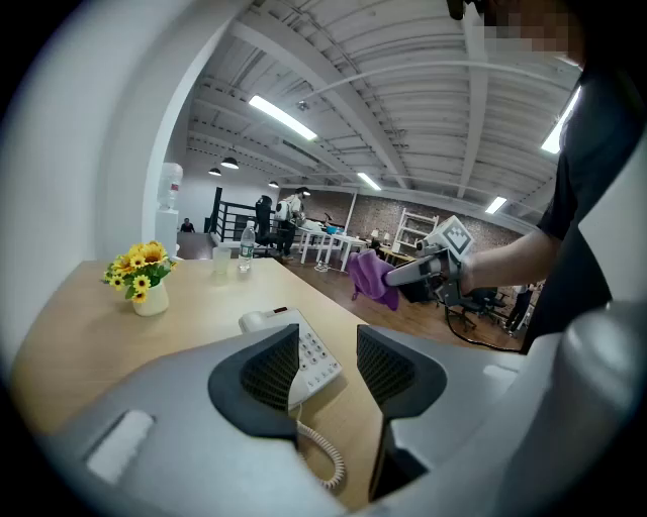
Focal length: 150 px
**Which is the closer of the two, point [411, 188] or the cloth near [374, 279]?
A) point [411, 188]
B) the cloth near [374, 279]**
B

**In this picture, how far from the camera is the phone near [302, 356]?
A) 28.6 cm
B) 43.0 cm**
A

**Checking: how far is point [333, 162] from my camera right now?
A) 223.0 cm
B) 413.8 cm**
B

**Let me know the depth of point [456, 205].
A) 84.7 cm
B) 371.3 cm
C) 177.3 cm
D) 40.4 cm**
B

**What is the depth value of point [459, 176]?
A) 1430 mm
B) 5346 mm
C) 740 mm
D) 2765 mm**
D

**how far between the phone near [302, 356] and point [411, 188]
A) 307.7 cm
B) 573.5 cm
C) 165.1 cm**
B

